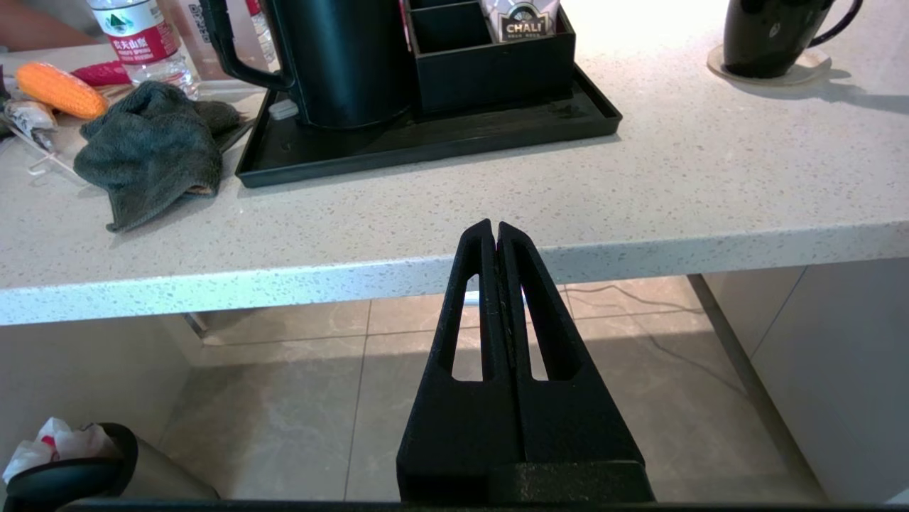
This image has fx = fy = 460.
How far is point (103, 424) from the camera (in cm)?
88.1
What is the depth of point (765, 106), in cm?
44.6
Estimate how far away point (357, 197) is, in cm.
39.9
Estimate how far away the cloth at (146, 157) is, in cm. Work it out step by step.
Real size ≈ 14.8 cm
Opposite edges: (98, 185), (233, 108)
Size in pixels = √((233 - 98)² + (185 - 108)²) = 155 px
Distance = focal length × real size / size in pixels = 460 × 14.8 / 155 = 43.9 cm
